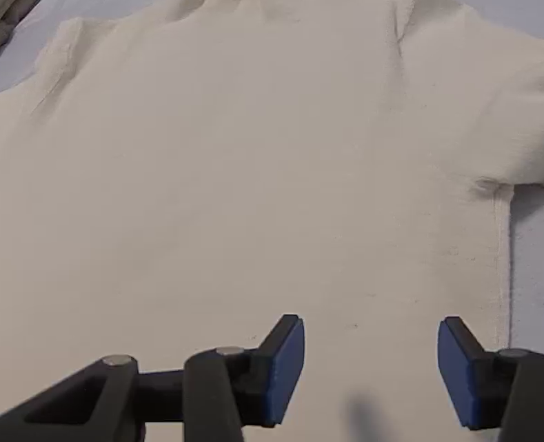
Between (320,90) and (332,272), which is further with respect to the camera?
(320,90)

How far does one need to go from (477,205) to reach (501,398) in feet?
0.546

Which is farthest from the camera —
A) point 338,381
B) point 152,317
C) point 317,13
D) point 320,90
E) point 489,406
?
point 317,13

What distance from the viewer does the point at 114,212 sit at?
0.319 meters

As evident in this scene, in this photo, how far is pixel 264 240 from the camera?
0.891 feet

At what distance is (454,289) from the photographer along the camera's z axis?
22.0 centimetres

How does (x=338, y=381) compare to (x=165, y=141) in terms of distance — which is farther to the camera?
(x=165, y=141)

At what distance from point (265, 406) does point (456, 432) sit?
130 millimetres

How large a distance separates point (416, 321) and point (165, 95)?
24.7cm

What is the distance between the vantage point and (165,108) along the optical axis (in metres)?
0.360

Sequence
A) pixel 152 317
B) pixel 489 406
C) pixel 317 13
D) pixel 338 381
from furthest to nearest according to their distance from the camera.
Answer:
pixel 317 13 → pixel 152 317 → pixel 338 381 → pixel 489 406

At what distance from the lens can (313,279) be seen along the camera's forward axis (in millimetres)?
249

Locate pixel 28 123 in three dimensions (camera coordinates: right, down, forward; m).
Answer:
(-0.224, -0.084, 0.426)

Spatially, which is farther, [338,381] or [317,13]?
[317,13]

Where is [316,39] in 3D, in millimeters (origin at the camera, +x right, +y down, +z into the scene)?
(28, -127, 348)

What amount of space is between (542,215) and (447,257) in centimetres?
5.2

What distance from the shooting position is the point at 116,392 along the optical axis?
0.084 meters

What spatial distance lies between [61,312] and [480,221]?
241mm

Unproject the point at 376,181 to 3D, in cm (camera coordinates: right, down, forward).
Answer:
(5.4, -2.1, 26.7)

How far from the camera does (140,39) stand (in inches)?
16.88

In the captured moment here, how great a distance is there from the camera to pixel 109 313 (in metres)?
0.279

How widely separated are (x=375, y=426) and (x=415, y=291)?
0.064 m

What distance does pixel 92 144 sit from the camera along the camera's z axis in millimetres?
368
